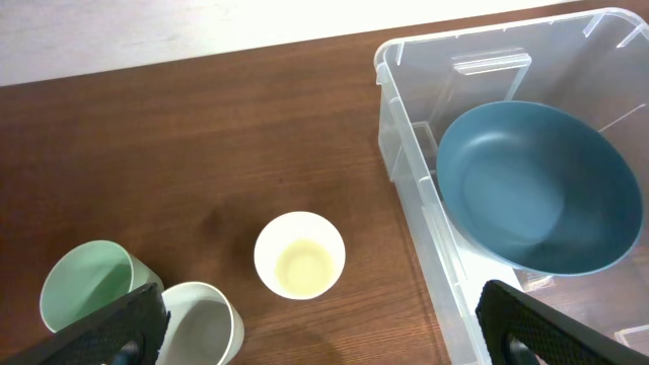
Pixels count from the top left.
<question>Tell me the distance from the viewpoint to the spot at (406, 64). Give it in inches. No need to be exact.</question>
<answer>13 inches</answer>
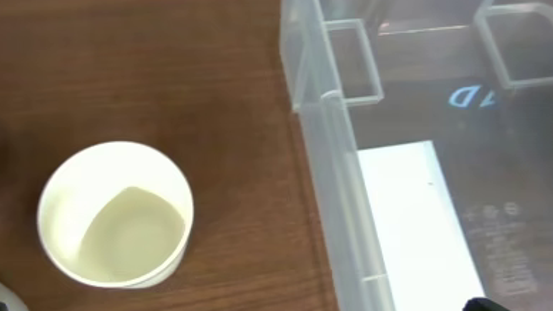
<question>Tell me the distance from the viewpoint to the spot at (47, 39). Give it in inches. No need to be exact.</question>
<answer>15 inches</answer>
